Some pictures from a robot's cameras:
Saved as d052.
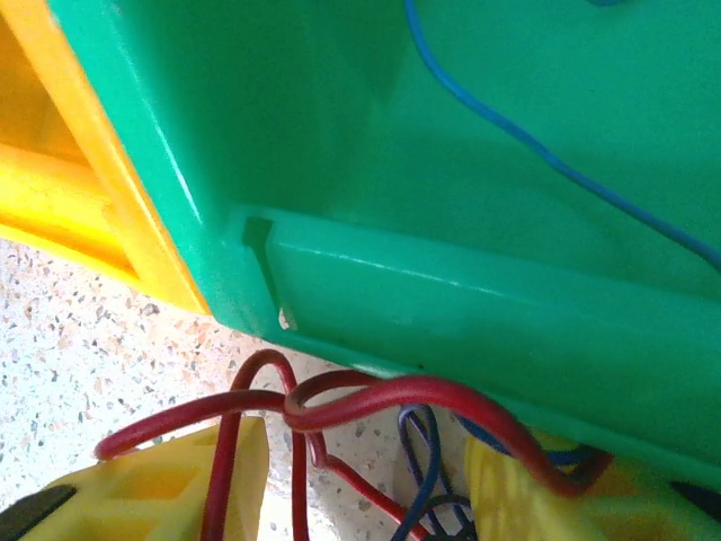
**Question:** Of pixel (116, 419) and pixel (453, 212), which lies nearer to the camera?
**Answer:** Pixel (453, 212).

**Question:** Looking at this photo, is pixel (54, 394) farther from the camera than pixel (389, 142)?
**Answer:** Yep.

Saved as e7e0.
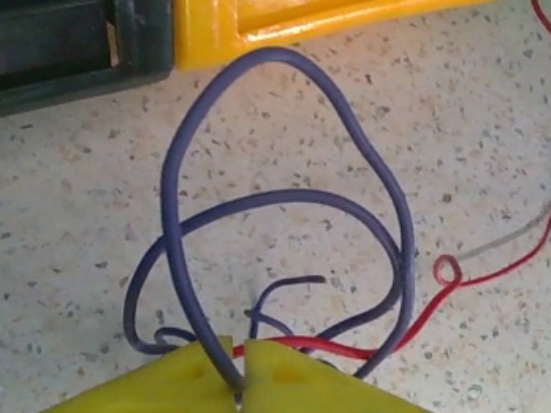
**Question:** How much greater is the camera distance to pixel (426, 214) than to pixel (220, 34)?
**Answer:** Around 5.9 cm.

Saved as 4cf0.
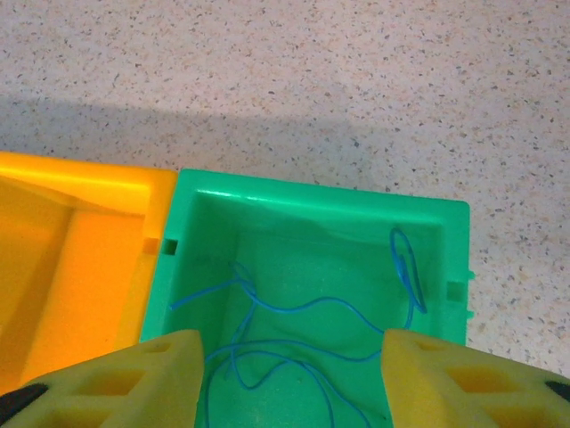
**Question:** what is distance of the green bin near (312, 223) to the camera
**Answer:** Around 16.6 cm.

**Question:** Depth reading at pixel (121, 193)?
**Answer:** Around 16.6 cm.

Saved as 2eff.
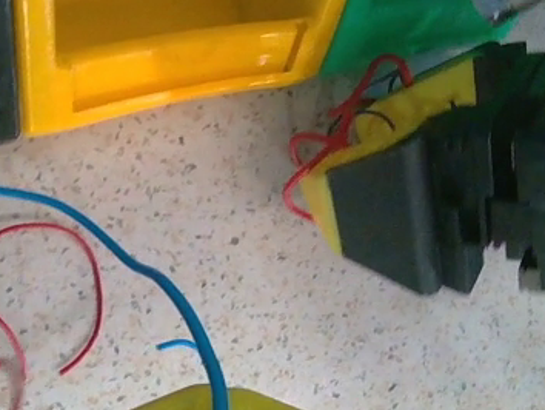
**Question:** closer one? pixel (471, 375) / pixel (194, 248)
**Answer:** Pixel (194, 248).

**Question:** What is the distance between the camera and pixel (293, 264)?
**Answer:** Around 27.1 cm.

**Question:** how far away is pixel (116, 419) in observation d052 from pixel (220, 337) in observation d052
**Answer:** Around 4.4 cm.

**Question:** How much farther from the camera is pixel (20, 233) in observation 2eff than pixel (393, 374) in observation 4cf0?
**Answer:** 12.5 cm.

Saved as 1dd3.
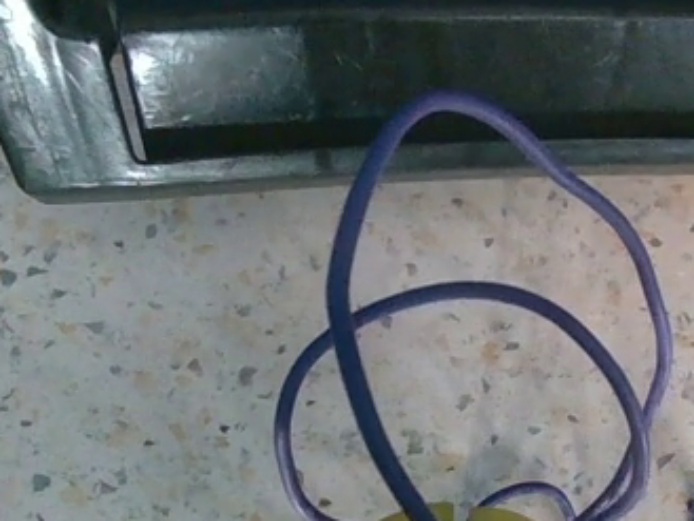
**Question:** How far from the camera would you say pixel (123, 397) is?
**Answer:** Around 13.5 cm.

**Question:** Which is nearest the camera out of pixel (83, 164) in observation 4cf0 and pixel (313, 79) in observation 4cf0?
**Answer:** Pixel (83, 164) in observation 4cf0.

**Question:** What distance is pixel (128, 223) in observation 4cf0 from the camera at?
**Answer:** Around 23.0 cm.

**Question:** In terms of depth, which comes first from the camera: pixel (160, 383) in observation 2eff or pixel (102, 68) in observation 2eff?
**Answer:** Pixel (102, 68) in observation 2eff.

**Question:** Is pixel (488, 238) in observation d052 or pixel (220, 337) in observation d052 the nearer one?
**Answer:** Pixel (488, 238) in observation d052.

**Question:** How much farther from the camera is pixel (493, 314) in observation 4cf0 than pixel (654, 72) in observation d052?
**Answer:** 10.1 cm.

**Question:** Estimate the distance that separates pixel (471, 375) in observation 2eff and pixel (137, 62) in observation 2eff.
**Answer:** Around 23.9 cm.

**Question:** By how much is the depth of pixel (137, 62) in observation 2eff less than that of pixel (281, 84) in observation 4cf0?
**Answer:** 5.4 cm.

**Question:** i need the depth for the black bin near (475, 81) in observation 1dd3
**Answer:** Around 10.2 cm.

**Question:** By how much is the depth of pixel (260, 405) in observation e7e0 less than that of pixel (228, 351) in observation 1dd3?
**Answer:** 6.3 cm.

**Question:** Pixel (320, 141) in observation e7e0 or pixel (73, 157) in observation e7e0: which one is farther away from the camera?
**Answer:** Pixel (320, 141) in observation e7e0.

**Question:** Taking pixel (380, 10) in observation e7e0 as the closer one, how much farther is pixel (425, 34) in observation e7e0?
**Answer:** Around 4.6 cm.

